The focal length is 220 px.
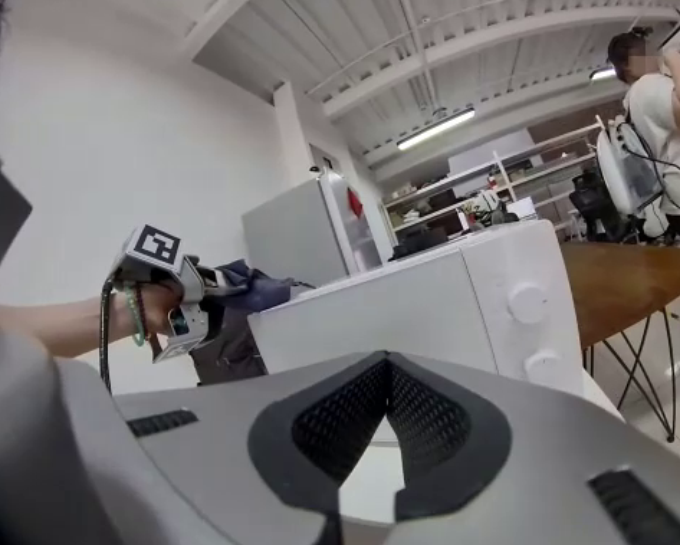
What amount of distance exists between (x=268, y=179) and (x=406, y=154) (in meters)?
2.96

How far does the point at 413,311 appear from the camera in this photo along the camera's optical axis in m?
0.23

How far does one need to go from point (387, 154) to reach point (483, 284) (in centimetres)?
379.4

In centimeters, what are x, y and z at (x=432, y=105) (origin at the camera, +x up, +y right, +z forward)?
(240.9, 123.8, 237.5)

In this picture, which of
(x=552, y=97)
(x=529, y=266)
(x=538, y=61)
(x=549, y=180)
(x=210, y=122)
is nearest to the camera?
(x=529, y=266)

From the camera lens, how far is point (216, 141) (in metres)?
1.18

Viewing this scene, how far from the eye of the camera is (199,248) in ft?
3.32

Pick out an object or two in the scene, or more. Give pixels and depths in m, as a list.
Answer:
- microwave [424,301]: 0.222 m

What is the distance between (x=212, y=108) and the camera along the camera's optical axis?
3.813 ft

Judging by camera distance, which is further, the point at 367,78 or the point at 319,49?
the point at 367,78

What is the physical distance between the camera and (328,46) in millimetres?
1321

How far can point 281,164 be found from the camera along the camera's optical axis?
1661mm

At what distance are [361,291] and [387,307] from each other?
3.6 cm

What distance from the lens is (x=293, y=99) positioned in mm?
1609

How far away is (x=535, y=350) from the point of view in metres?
0.16

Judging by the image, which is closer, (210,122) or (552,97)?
(210,122)

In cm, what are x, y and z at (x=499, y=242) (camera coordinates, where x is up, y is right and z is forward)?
(2.5, 15.0, 16.9)

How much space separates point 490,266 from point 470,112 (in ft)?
10.05
